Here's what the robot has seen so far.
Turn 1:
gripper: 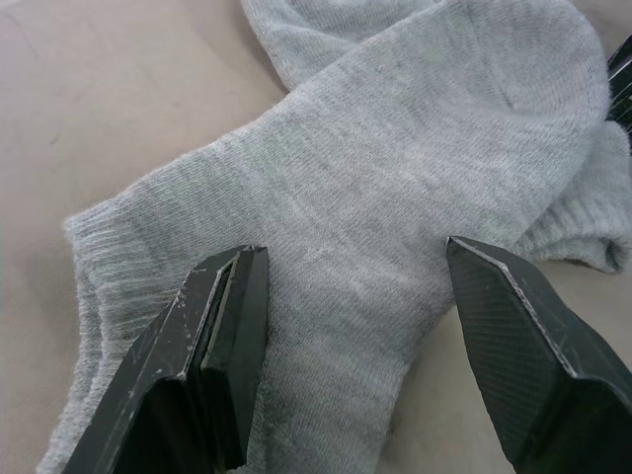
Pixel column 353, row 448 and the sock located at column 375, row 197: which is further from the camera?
the sock located at column 375, row 197
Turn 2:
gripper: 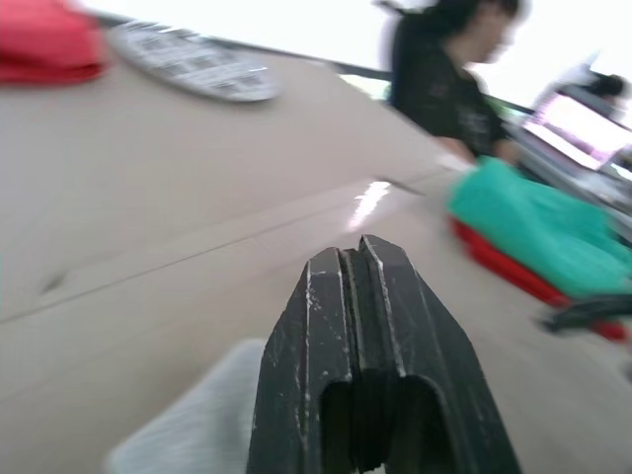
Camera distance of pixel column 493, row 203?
approximately 0.450 m
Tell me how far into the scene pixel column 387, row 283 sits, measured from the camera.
approximately 0.069 m
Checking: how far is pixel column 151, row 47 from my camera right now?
approximately 0.520 m
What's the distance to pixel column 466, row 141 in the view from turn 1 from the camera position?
approximately 0.119 m
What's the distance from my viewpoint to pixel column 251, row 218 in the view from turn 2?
approximately 0.355 m
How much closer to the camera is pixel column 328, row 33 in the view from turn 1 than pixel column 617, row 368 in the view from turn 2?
0.245 m
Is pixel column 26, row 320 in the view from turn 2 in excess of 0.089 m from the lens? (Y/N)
Y
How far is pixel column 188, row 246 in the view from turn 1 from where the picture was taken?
approximately 0.094 m
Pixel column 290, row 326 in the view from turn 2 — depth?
approximately 0.066 m
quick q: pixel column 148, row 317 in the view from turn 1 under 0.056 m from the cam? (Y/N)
N
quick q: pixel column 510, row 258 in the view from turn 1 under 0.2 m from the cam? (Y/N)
Y
